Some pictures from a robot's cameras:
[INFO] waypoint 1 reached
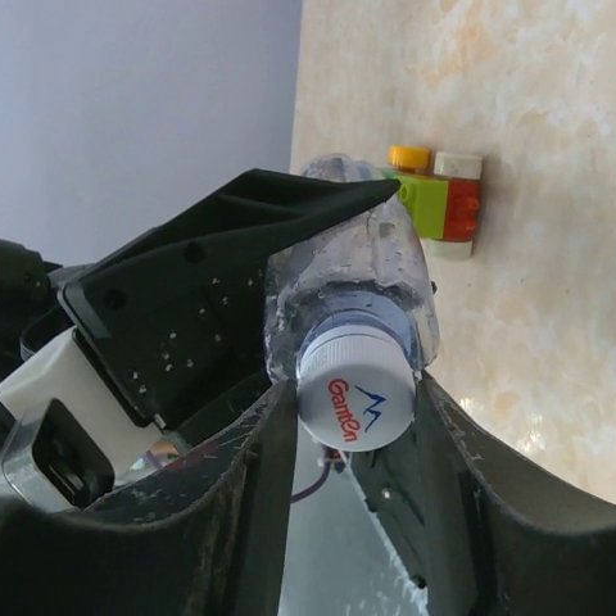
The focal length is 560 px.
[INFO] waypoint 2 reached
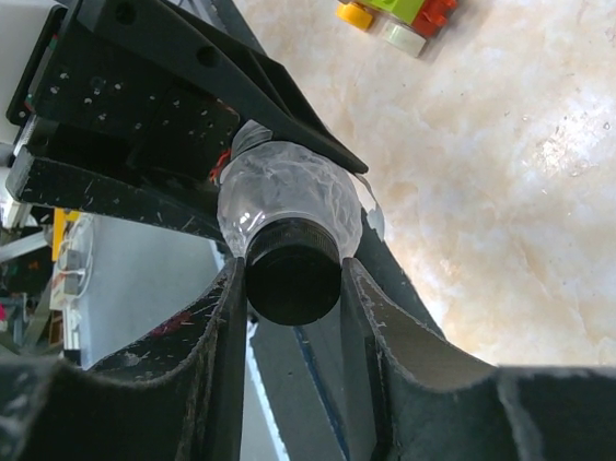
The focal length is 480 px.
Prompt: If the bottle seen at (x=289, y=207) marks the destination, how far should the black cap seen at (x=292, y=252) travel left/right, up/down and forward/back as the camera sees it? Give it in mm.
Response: 2 mm left, 13 mm up, 26 mm forward

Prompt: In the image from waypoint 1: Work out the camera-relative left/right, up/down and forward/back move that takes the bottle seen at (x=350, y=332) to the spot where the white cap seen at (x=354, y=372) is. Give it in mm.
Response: 1 mm right, 10 mm down, 10 mm back

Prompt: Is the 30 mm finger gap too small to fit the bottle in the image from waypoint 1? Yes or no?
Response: Yes

